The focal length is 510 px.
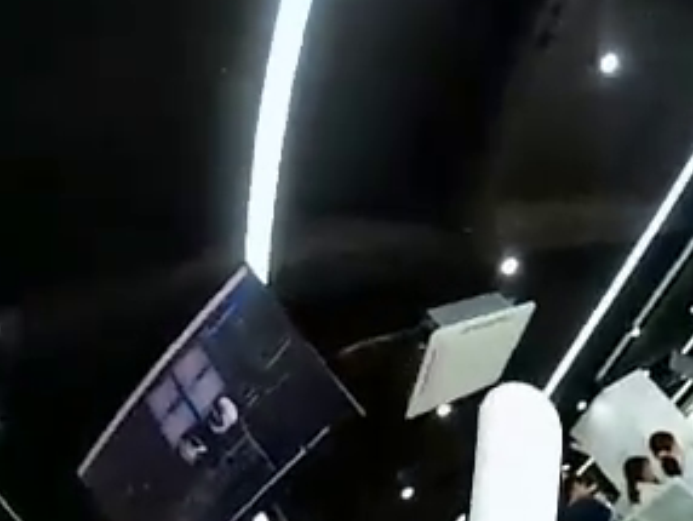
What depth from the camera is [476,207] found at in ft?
10.408

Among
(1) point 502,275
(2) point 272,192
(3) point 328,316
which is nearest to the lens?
(2) point 272,192

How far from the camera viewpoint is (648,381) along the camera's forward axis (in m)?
6.198

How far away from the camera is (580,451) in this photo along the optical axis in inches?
255.00

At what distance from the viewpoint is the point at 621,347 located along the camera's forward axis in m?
5.542

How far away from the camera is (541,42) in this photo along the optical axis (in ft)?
8.462

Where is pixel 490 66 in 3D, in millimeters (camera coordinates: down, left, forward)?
(-1093, -701, 2588)

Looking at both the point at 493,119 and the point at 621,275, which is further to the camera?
the point at 621,275

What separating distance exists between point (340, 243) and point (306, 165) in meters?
0.556

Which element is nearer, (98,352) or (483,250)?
(98,352)

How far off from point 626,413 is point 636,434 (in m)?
0.348

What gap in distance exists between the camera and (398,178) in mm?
2822

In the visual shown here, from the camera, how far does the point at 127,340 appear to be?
102.65 inches

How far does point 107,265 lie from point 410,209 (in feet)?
5.580

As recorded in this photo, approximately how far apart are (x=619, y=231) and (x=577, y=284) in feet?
2.019

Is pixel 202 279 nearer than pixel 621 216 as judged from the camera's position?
Yes

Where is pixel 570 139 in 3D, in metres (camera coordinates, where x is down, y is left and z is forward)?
(-0.871, -1.411, 3.117)

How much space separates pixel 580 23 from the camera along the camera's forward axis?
2.574 metres

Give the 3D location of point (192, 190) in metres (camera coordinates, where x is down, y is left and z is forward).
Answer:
(-0.363, 0.745, 2.379)

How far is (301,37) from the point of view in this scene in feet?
5.573

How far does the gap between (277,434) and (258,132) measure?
132.4 cm

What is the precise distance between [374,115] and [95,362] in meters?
1.941

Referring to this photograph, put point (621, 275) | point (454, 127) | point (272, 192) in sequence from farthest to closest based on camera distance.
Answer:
point (621, 275), point (454, 127), point (272, 192)
